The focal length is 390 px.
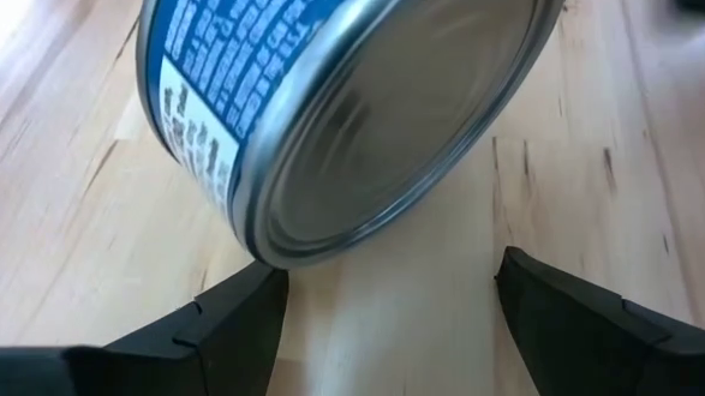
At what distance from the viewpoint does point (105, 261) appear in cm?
11.9

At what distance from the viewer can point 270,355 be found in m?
0.090

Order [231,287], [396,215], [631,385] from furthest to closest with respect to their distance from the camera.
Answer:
[396,215]
[231,287]
[631,385]

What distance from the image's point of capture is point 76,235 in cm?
12.3

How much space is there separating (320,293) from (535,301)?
5.7 centimetres

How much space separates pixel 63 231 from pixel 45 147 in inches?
1.42

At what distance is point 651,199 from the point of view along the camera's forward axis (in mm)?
123

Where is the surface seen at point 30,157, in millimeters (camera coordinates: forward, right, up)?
(136, -112, 14)

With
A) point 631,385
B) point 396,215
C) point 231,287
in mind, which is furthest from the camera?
point 396,215

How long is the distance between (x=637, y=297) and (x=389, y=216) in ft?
0.249

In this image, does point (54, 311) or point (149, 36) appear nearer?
point (149, 36)

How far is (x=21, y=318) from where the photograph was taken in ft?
0.368

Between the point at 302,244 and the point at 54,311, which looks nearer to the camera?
the point at 302,244

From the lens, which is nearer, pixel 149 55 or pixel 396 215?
pixel 149 55

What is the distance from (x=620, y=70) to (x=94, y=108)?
0.199 metres

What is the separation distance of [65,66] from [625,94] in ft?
0.704

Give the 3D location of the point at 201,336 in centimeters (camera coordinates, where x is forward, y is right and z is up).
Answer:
(6.1, -2.4, -2.2)

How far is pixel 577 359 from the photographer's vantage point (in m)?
0.072

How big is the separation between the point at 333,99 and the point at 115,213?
0.104 metres

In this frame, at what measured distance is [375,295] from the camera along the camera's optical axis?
11.2 cm

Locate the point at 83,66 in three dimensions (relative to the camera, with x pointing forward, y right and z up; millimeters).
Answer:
(154, -106, 52)

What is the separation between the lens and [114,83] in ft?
0.490

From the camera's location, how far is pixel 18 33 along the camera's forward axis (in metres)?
0.163
